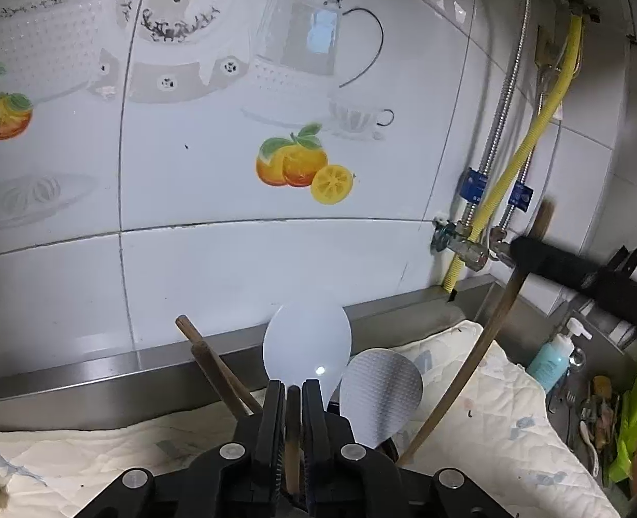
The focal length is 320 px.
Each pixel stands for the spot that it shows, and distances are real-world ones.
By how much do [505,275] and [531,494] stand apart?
43.5 centimetres

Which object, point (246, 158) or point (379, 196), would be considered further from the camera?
point (379, 196)

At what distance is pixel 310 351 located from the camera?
0.229m

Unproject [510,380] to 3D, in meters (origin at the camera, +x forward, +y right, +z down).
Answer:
(0.459, 0.344, 0.197)

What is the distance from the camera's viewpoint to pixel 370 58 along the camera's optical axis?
236 mm

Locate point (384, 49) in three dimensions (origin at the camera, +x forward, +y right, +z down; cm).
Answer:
(23.9, 6.2, -19.0)

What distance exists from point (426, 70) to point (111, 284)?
346mm

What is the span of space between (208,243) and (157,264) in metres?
0.042

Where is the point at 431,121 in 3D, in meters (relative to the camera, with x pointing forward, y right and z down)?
(0.313, 0.124, -0.154)

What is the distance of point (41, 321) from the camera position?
0.170m

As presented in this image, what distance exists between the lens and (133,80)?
0.491ft

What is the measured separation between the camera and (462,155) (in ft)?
1.223

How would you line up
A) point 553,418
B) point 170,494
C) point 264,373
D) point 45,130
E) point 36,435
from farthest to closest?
point 553,418 > point 264,373 > point 36,435 > point 45,130 > point 170,494

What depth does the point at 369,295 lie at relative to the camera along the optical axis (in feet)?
1.295

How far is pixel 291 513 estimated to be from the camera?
0.538 feet

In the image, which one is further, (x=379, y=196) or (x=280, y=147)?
(x=379, y=196)

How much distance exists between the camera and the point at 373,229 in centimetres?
34.0

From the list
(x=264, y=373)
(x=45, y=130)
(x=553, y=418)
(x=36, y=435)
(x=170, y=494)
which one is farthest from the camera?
(x=553, y=418)

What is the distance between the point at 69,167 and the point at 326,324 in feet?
0.705

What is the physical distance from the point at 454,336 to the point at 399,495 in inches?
19.93

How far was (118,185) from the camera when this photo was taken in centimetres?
17.5

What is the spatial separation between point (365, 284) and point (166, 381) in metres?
0.245

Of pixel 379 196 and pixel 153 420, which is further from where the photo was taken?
pixel 379 196
